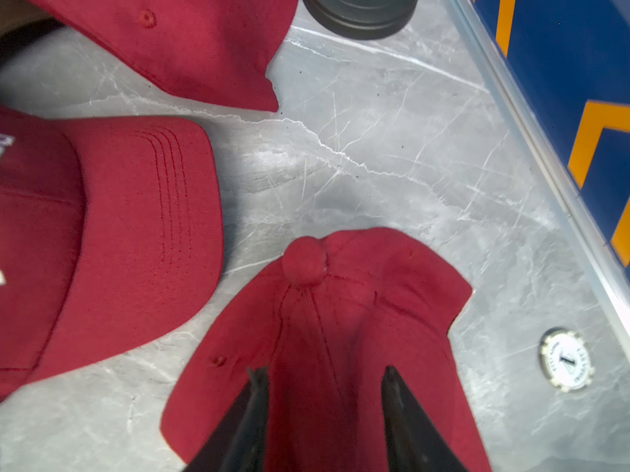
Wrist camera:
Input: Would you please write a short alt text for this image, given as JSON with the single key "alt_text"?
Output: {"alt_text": "Red caps on a grey, marble-patterned surface, with dark gripper fingers at the bottom edge"}
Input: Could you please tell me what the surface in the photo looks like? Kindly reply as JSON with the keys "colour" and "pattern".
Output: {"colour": "grey", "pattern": "marble-like veins"}
Input: If I'm looking through this camera, how far away is the white round chip at (566, 360)?
Output: 7.4in
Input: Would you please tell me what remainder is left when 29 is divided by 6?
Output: The remainder is 5.
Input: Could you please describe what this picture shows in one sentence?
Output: The picture shows several red caps on a grey veined surface, with two dark gripper fingers at the bottom and a blue and orange patterned area at the upper right.
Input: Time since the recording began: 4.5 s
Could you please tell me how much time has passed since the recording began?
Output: 4.5 seconds have passed since the recording began.
